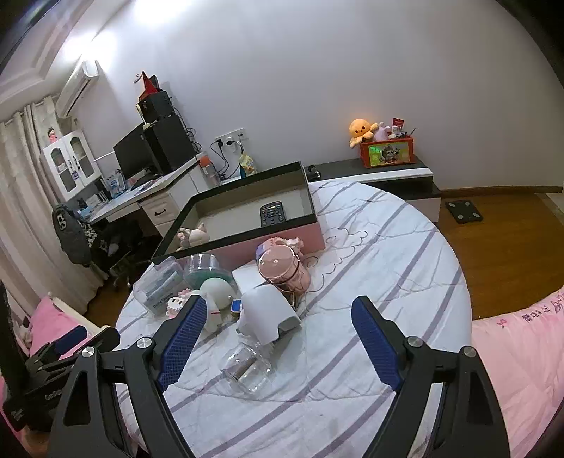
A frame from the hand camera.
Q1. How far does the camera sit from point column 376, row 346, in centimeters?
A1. About 7.8 centimeters.

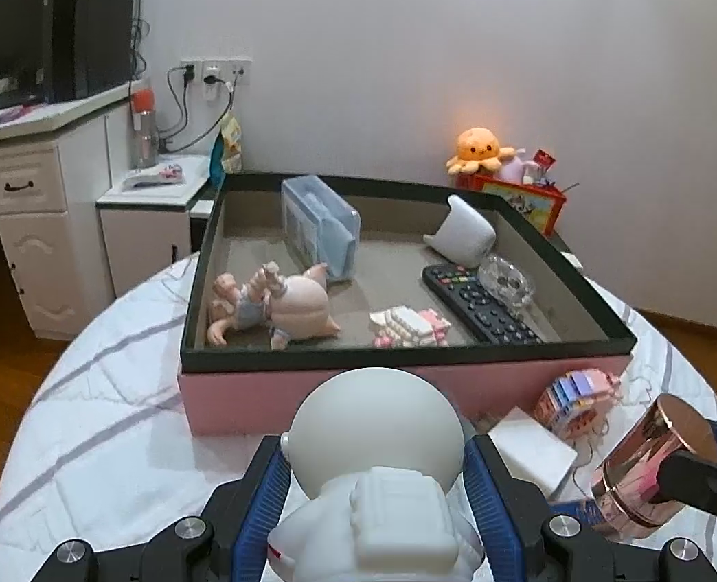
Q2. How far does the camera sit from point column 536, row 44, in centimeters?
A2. About 113.9 centimeters.

